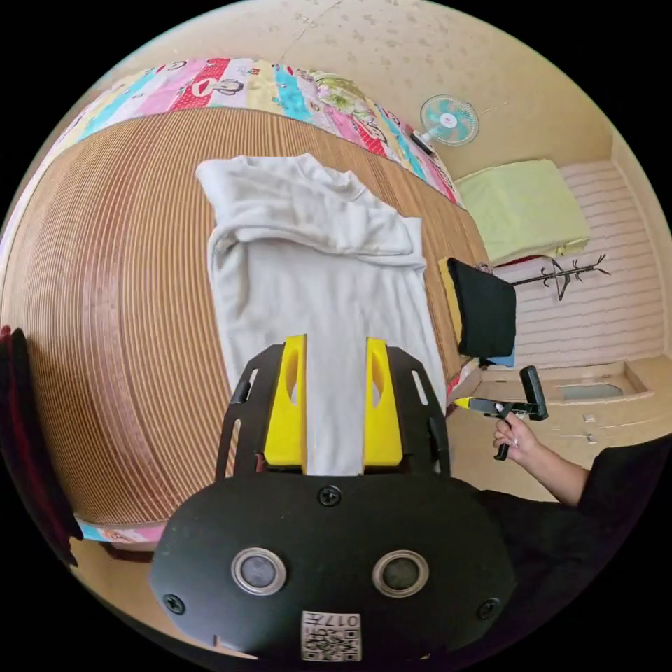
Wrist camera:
What's farther from the viewpoint: pixel (394, 204) or pixel (302, 257)?
[a] pixel (394, 204)
[b] pixel (302, 257)
[a]
I need to know: is pixel (299, 259) over 20 centimetres from the camera?
[a] Yes
[b] No
[a]
need distance pixel (302, 257) to pixel (309, 276)
[a] 1 centimetre
[b] 4 centimetres
[c] 2 centimetres
[b]
How far would I have to move to get from pixel (394, 204) to pixel (299, 259) in a straight line?
[a] 27 centimetres
[b] 43 centimetres
[b]
Can you tell how far pixel (309, 276) is from the camera?
[a] 20 centimetres
[b] 57 centimetres
[c] 34 centimetres
[d] 98 centimetres
[c]
